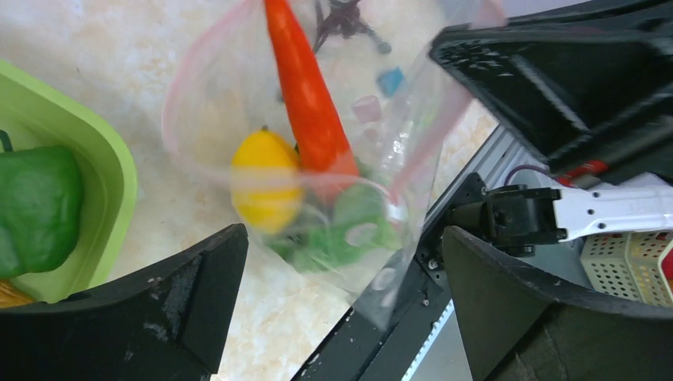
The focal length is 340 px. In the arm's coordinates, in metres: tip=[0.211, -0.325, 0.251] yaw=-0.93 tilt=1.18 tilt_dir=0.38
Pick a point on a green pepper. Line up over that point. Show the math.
Green pepper: at (40, 178)
Spot straight below the gripper: (219, 255)
Error right in the image ≈ -0.133 m
Error up in the image ≈ 0.042 m
Image right, in the arm's axes = (cos(yaw), sin(yaw)) = (cos(-0.93), sin(-0.93)) = (0.598, -0.802)
Image up, in the arm's axes = (-sin(yaw), cos(yaw)) = (0.802, 0.598)
Move = error right × image right + error up × image up = -0.133 × (0.598, -0.802) + 0.042 × (0.802, 0.598) = (-0.046, 0.132) m
Target = tip + move = (0.211, -0.325) + (-0.046, 0.132) = (0.165, -0.193) m
Length of the move = √((-0.046)² + 0.132²) = 0.140 m
Lined up already (within 0.02 m)? 0.140 ≥ 0.02, so no
